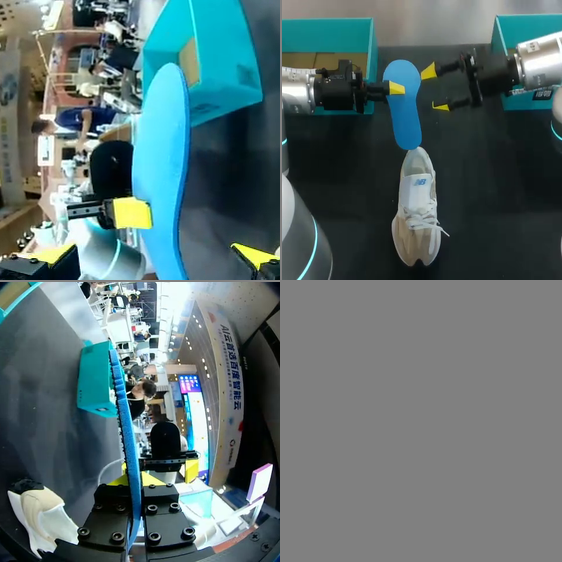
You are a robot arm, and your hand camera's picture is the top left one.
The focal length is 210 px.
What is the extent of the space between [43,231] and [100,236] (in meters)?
1.818

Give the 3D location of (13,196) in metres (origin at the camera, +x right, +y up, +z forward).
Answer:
(-4.478, -1.803, 6.195)

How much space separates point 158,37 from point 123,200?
59.4cm

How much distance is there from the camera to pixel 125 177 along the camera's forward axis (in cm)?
26.2

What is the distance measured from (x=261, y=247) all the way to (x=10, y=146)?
23.342 ft

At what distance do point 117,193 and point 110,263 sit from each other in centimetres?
20.0

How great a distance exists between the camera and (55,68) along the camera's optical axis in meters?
6.018

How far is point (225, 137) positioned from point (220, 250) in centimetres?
28.3

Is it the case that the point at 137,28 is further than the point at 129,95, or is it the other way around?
the point at 137,28

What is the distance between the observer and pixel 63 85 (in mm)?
6288

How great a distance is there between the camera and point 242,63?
1.111 ft

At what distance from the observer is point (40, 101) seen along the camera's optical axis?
6393 millimetres

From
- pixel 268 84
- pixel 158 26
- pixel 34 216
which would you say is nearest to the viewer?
pixel 268 84

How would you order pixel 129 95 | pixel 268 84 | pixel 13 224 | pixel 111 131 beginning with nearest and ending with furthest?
pixel 268 84
pixel 111 131
pixel 129 95
pixel 13 224

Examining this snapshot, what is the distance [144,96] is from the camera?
2.185 ft

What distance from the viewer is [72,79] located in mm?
6260

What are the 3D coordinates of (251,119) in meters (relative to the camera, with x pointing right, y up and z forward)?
(0.221, 0.048, 0.378)

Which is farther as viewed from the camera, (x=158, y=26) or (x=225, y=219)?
(x=158, y=26)

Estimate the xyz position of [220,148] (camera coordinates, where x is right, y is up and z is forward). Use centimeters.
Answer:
(19.5, -1.6, 48.2)

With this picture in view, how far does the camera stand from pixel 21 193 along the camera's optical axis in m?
6.221

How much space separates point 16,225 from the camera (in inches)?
206.65

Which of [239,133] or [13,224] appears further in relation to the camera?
[13,224]

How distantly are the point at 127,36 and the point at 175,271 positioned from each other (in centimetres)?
493.1
